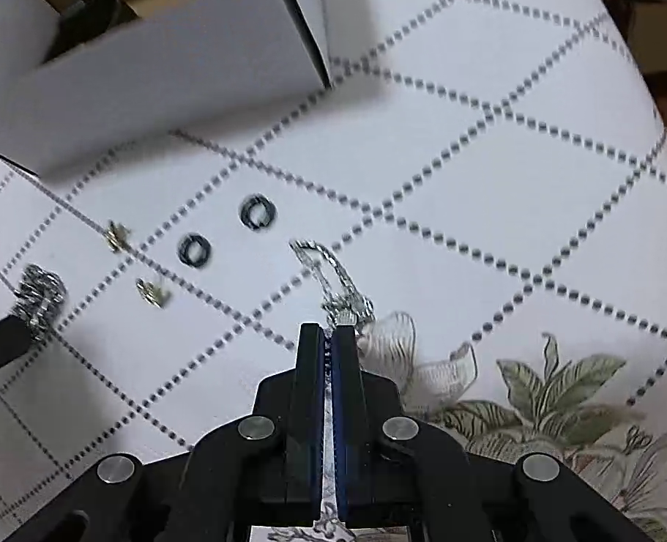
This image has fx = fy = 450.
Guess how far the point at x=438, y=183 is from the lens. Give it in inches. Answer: 6 in
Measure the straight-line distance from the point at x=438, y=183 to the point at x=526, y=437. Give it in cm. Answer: 9 cm
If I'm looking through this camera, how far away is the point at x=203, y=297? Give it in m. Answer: 0.17 m
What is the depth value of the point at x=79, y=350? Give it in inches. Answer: 7 in
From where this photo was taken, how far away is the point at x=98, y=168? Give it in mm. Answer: 200 mm
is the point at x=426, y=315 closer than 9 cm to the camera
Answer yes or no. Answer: no
